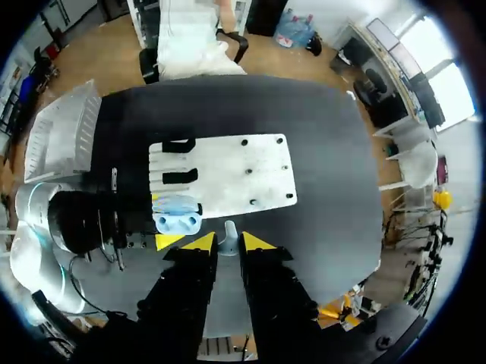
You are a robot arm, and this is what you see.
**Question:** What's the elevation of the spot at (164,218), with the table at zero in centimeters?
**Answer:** about 14.1 cm

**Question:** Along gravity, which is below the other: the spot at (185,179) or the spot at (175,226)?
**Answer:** the spot at (185,179)

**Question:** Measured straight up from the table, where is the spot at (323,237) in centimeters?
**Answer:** about 0.0 cm

